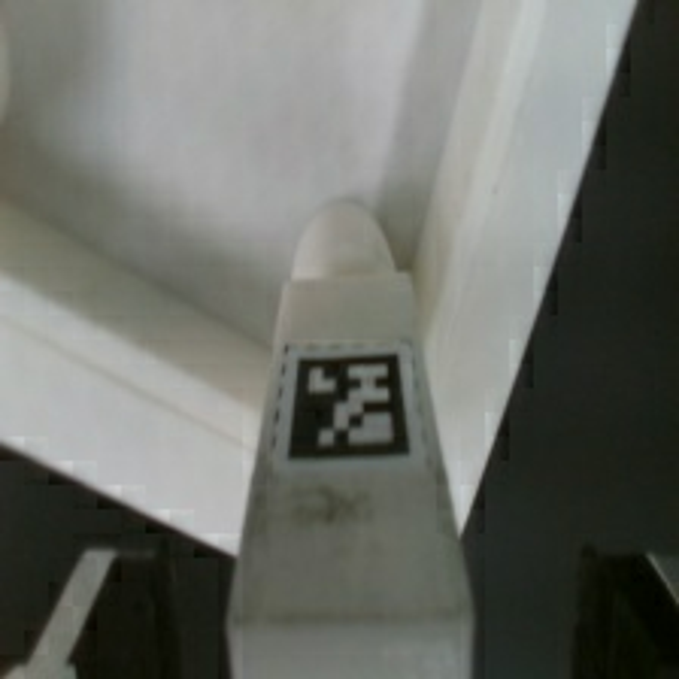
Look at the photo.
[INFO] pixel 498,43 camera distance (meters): 0.122
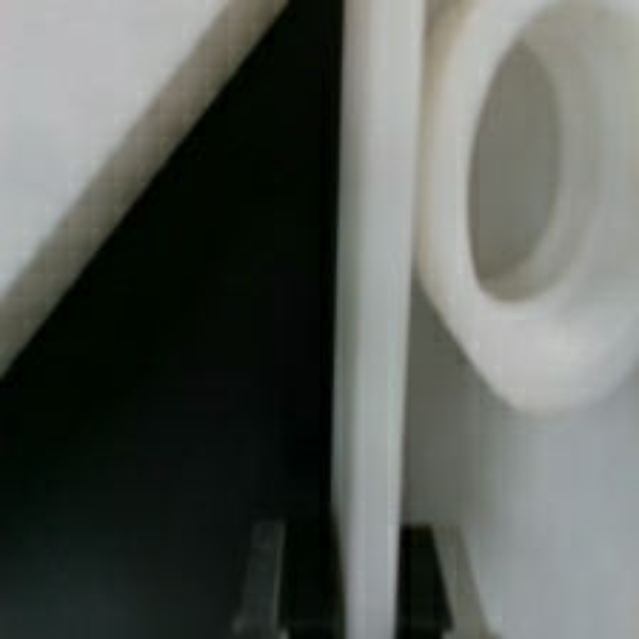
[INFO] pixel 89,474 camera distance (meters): 0.097
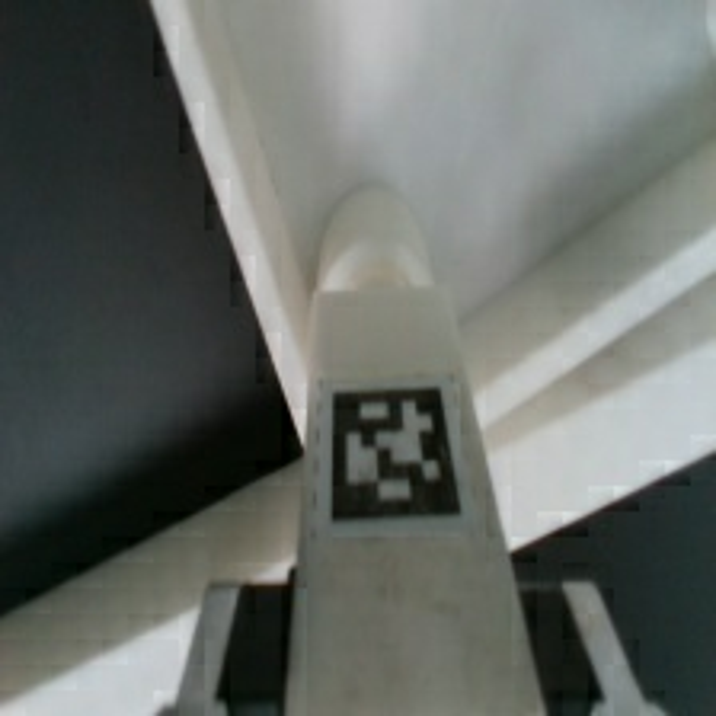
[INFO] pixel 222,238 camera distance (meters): 0.150
